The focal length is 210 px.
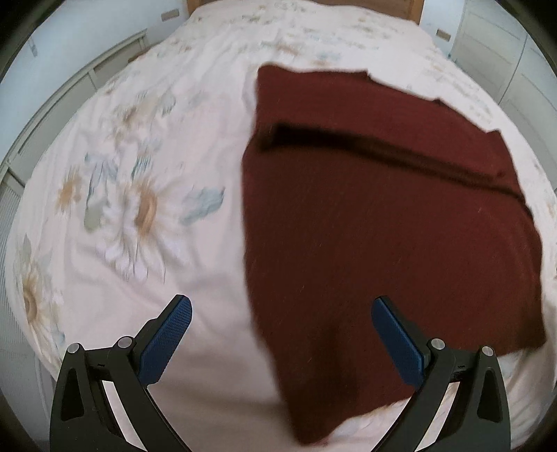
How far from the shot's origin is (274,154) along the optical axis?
22.2 centimetres

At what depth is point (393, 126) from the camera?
0.215 m

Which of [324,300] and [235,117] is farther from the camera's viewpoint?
[235,117]

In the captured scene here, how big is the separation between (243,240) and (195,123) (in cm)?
19.6

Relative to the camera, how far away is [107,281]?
0.547ft

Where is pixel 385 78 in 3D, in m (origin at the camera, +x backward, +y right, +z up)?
(-0.345, 0.240, 0.353)

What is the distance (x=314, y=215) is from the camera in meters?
0.194

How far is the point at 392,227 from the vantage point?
18.4 centimetres

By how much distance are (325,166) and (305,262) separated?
0.104 metres

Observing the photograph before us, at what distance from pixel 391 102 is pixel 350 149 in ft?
0.418

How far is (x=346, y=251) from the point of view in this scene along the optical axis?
0.179m

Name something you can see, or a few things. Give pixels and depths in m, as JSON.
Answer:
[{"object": "bedspread", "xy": [208, 87], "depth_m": 0.305}, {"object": "maroon garment", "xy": [383, 226], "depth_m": 0.185}]

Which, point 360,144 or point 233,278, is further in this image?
point 360,144

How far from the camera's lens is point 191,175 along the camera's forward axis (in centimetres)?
22.0

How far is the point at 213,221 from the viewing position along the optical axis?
19.9 centimetres

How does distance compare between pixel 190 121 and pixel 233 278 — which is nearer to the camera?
pixel 233 278

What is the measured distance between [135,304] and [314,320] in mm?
165

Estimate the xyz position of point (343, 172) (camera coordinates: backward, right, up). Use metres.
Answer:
(-0.209, 0.066, 0.064)
